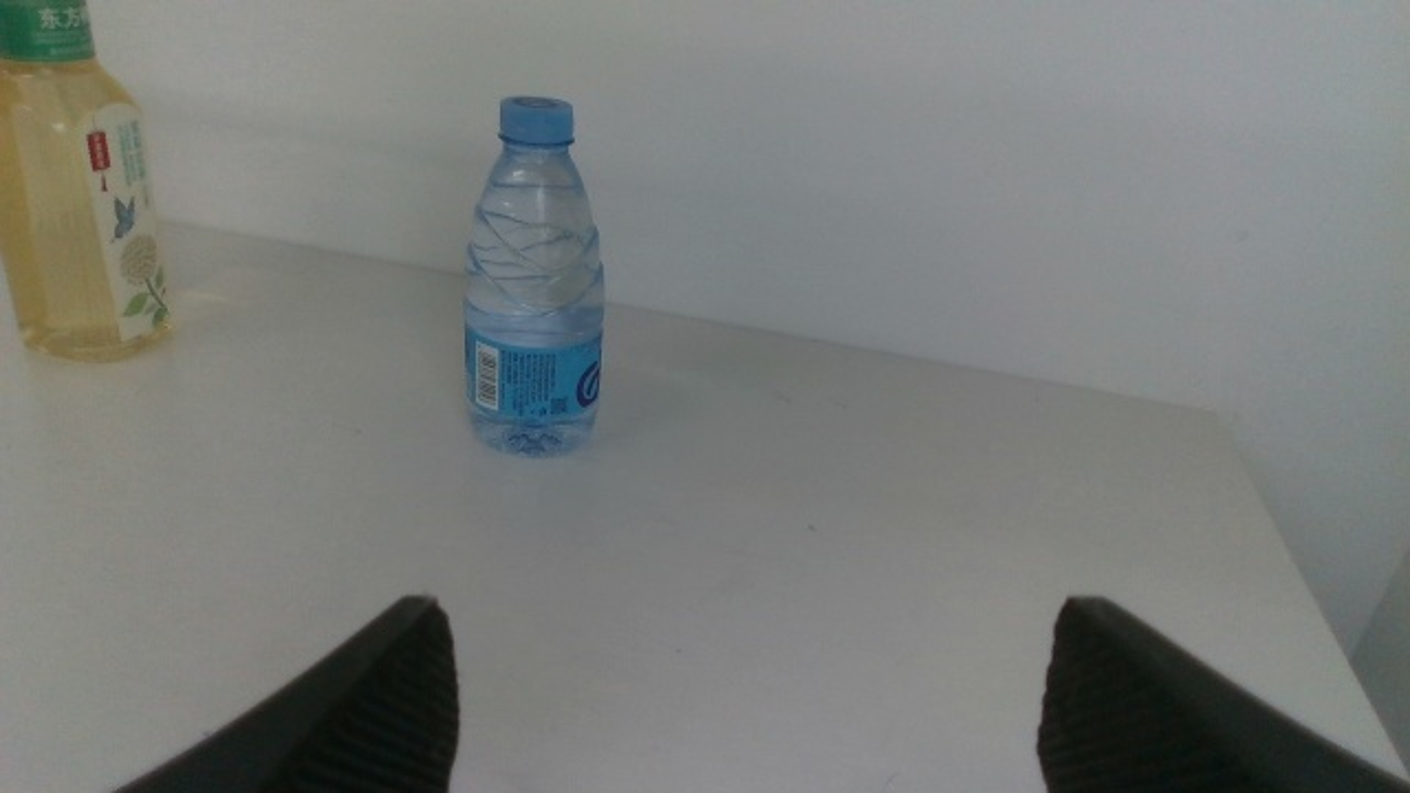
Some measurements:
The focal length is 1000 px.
> Whats the length of the bottle located at (532, 263)
In centimetres, please.
16.4 centimeters.
> What does the bottle located at (532, 263) measure across in centimetres?
It's about 6.0 centimeters across.
> Can you tell how far the green label located at (47, 34) is from the camera in centimetres?
It's about 44.6 centimeters away.
